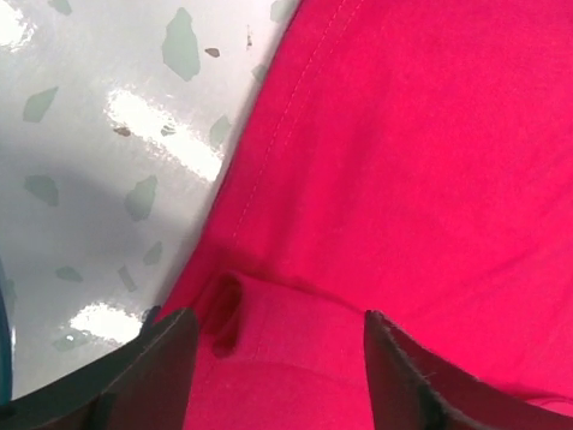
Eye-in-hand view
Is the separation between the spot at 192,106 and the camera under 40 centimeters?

yes

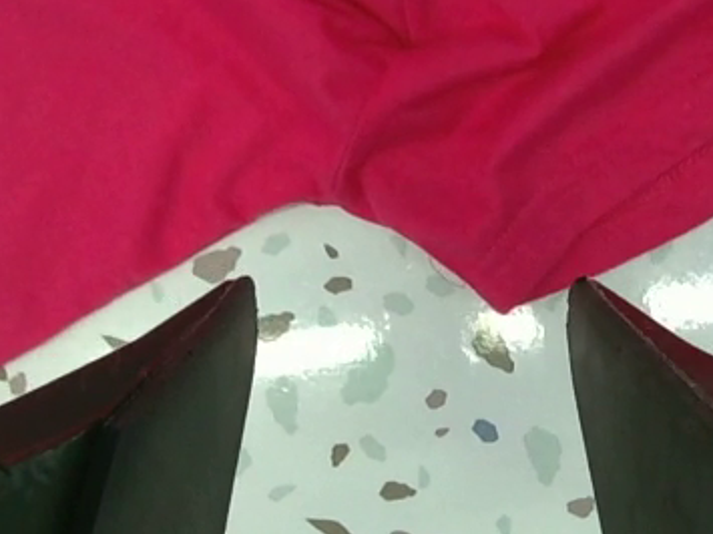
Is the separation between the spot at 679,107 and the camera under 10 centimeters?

no

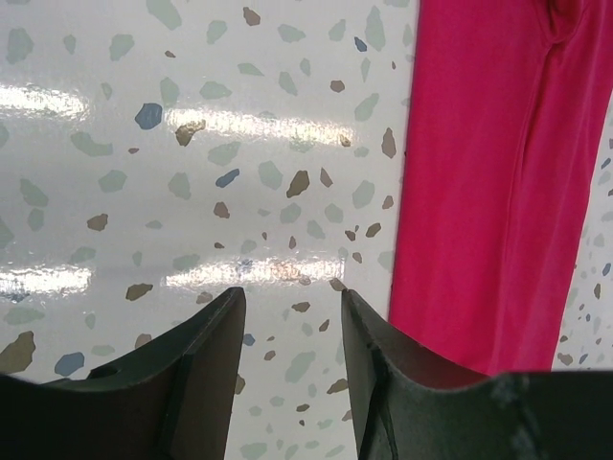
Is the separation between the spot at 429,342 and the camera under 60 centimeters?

yes

